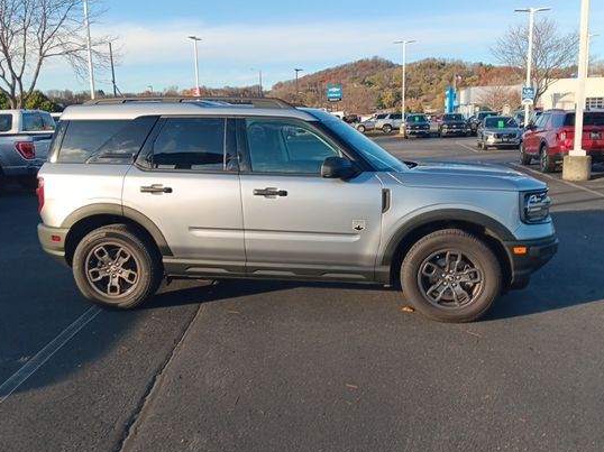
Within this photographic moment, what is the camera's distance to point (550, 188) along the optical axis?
44.3ft

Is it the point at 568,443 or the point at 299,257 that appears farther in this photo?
the point at 299,257

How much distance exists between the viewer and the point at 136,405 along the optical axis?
145 inches

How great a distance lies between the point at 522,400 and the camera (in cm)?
366

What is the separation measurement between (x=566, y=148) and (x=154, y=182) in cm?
1378

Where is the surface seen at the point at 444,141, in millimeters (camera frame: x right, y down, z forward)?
(9042, -5361, 37448)

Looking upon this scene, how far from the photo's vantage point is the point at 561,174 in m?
16.4

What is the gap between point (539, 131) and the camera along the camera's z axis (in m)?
17.5

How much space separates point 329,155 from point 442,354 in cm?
193

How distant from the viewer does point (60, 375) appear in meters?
4.11

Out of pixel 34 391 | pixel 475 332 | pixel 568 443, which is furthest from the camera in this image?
pixel 475 332

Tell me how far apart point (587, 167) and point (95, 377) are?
14.0 metres

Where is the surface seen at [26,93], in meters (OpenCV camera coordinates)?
(-10.73, -5.16, 23.02)

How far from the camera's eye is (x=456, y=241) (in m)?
4.90

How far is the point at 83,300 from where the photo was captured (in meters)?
5.85

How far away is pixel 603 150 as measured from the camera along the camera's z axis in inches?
615

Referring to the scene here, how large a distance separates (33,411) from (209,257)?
80.6 inches

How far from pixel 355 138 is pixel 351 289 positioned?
1.54 m

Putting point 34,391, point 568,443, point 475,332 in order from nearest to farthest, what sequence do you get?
point 568,443 → point 34,391 → point 475,332

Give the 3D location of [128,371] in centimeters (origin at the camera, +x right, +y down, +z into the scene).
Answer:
(-122, 103, 416)

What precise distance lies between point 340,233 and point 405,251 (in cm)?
62

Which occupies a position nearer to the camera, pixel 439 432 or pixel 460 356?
pixel 439 432
